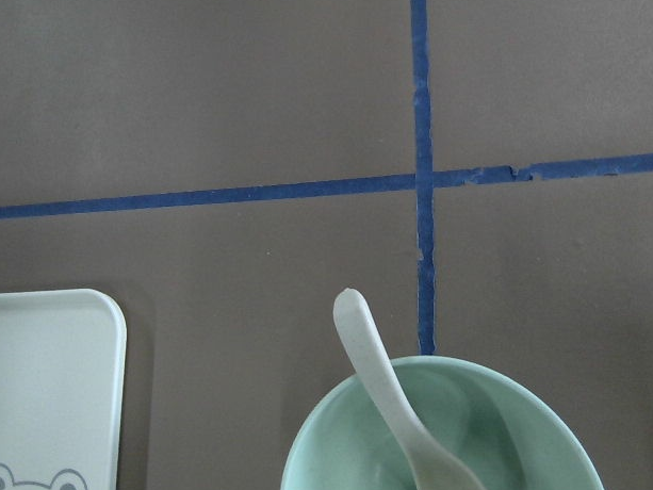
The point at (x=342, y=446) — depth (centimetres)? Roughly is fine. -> 25
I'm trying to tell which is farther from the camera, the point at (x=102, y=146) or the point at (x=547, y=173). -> point at (x=102, y=146)
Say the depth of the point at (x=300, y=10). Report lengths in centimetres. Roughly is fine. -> 34
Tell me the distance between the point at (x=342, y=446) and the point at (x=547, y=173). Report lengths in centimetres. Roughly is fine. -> 18
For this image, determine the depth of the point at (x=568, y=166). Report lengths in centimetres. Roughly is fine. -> 27
